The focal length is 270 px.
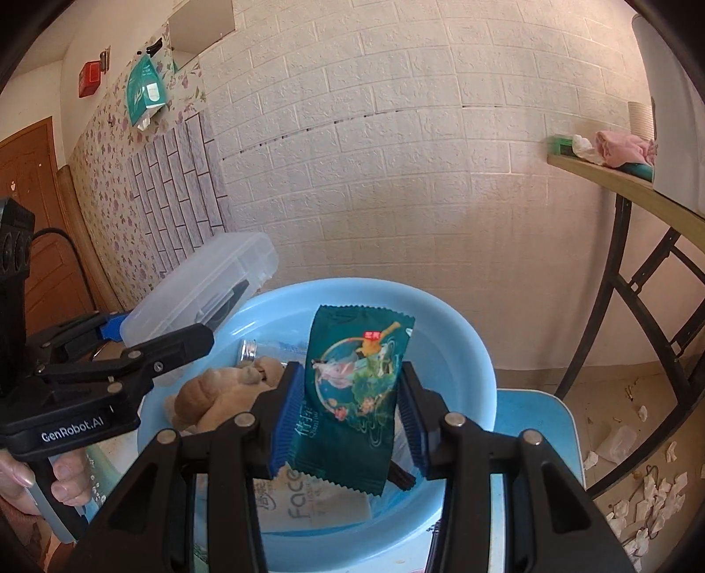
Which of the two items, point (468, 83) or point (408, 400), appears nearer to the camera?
point (408, 400)

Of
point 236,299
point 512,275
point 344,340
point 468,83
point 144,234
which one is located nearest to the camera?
point 344,340

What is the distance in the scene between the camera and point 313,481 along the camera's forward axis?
10.9 cm

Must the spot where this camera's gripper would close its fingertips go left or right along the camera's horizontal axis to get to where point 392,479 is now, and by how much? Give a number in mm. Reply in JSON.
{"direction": "right", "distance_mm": 23}

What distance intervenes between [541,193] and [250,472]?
0.684 metres

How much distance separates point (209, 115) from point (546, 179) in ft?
3.042

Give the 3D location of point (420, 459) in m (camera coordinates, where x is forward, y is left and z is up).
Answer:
(0.072, -0.022, -0.051)

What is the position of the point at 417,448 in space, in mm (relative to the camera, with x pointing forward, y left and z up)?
(77, -22, -49)

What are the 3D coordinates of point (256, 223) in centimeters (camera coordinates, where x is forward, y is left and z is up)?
(77.2, 28.4, 22.6)

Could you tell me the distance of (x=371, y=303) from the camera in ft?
0.833

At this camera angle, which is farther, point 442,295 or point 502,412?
point 442,295

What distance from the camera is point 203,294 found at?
132 mm

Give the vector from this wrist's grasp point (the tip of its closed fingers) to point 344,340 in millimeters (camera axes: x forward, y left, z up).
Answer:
(-3, 3, 16)

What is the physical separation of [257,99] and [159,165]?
531 millimetres

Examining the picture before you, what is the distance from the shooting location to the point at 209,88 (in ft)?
1.793

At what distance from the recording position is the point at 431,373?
0.197 m

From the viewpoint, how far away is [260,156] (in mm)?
644

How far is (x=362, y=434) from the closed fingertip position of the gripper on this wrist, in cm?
3.3

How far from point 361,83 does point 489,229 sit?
451mm

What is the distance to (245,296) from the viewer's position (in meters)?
0.157

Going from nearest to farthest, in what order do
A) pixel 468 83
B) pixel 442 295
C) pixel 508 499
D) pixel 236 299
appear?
pixel 508 499, pixel 236 299, pixel 468 83, pixel 442 295

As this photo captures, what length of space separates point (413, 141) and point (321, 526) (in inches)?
25.23

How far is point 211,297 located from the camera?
13.6 cm

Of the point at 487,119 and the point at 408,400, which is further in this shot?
the point at 487,119

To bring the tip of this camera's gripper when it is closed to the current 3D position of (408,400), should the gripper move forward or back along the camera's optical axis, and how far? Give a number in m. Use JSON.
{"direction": "back", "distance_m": 0.035}

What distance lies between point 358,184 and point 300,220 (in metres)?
0.198

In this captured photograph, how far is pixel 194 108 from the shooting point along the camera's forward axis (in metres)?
0.594
